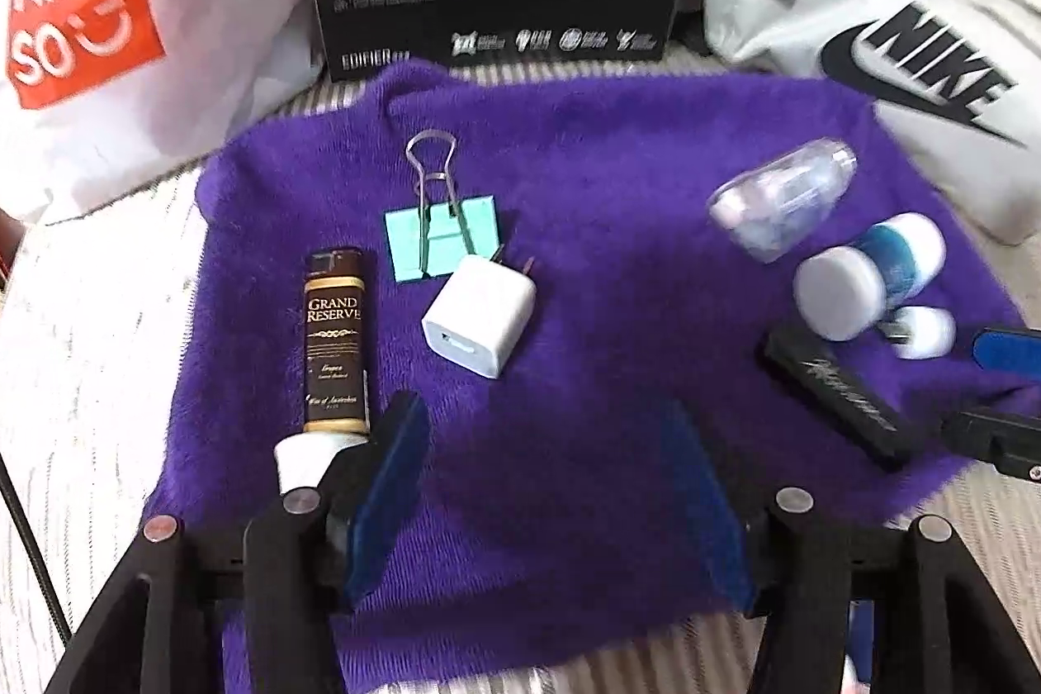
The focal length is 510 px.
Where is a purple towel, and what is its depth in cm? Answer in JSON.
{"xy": [622, 210], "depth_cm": 21.5}
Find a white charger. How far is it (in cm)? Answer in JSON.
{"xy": [481, 313], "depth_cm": 15.4}
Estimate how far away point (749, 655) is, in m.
0.120
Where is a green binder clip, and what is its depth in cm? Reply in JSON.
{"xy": [440, 230], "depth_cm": 18.3}
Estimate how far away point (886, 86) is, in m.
0.230
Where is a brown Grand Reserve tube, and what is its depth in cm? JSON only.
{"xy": [337, 344], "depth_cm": 16.0}
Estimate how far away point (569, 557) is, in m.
0.136
